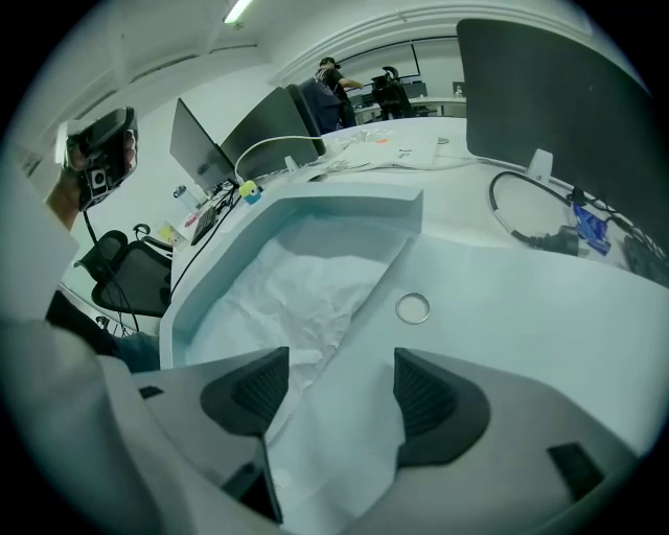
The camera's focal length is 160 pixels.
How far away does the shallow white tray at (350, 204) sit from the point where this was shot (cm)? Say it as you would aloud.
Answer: Seventeen centimetres.
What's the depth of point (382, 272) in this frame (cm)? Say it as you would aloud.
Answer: Fifteen centimetres.
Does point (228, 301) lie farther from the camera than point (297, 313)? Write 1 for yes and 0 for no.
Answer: 1
